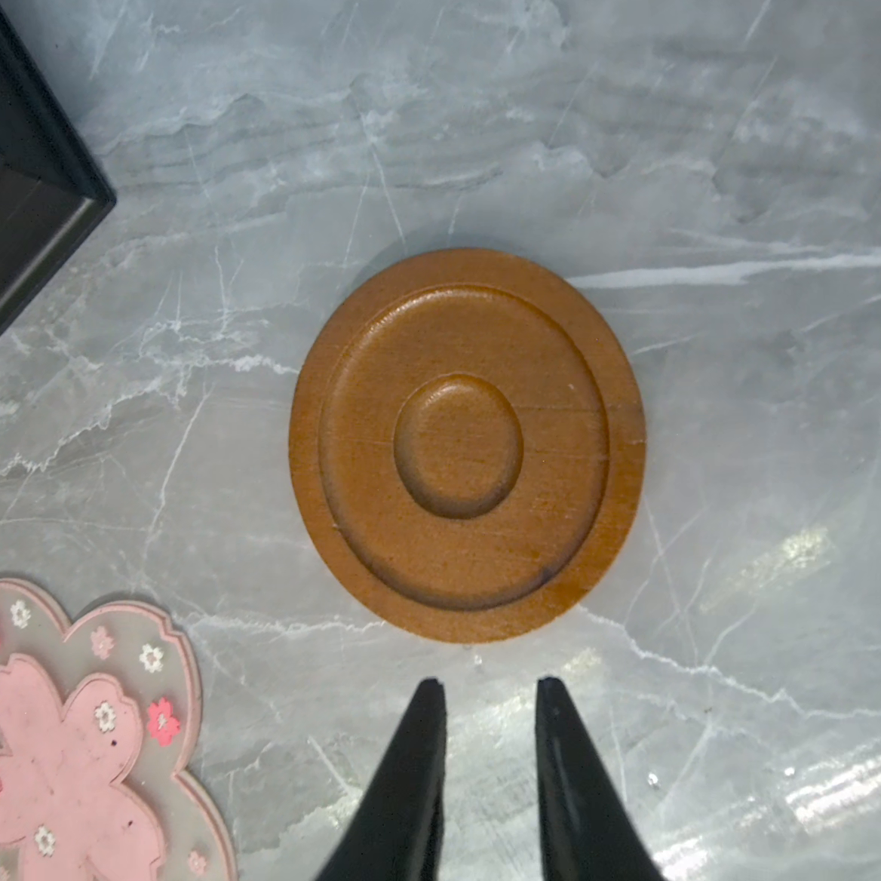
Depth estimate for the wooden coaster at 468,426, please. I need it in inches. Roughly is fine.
Around 6 in.
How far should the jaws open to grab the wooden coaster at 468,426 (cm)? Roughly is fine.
Probably around 11 cm.
